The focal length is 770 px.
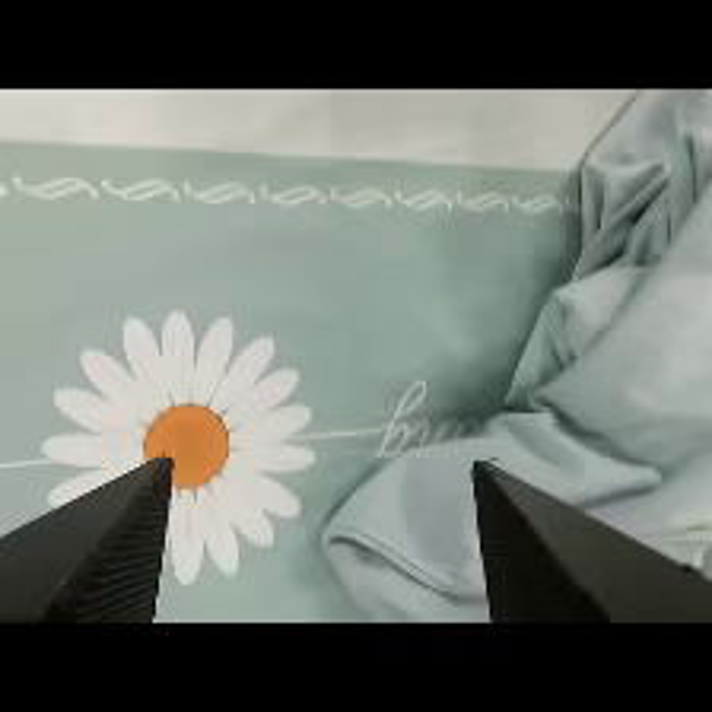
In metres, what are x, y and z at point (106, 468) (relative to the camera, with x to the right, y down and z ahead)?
(-0.096, 0.043, 0.325)

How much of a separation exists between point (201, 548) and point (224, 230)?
0.469 ft

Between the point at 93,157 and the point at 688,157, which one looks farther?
the point at 688,157

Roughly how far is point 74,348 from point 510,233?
0.744 feet

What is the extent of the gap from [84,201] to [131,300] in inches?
1.77

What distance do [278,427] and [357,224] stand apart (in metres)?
0.105

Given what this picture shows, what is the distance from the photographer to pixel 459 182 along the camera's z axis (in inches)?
15.36

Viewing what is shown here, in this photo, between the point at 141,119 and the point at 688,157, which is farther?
the point at 688,157

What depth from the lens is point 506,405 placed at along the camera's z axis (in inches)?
15.89

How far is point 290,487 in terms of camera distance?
0.358 metres

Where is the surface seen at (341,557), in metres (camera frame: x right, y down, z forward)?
(0.005, 0.092, 0.369)

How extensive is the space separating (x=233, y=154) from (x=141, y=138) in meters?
0.041

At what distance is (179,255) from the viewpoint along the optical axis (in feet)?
1.100

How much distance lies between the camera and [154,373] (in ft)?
1.088

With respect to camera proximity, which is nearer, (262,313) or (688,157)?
(262,313)

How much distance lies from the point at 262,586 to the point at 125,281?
15.2cm

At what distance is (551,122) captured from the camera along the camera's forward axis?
41.2cm

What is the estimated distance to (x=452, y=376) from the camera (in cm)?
39.0

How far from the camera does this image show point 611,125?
1.408ft

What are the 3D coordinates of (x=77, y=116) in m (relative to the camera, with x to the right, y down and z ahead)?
(-0.106, -0.105, 0.318)

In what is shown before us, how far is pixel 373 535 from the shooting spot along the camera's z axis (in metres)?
0.374
